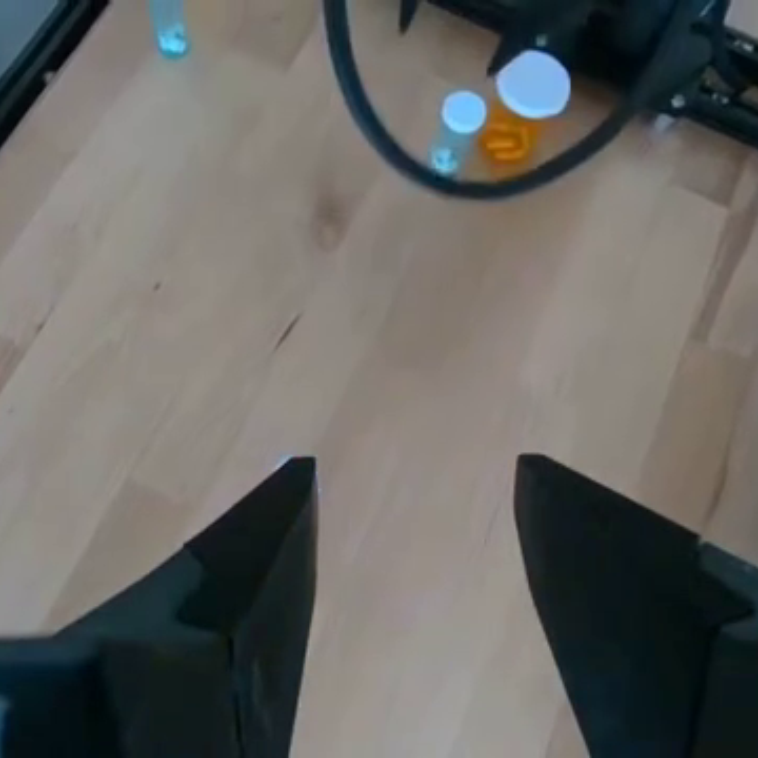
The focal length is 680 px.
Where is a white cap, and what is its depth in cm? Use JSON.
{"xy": [531, 76], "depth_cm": 42.5}
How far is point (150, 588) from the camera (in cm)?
6.4
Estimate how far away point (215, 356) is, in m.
0.428
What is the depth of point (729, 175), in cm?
49.4
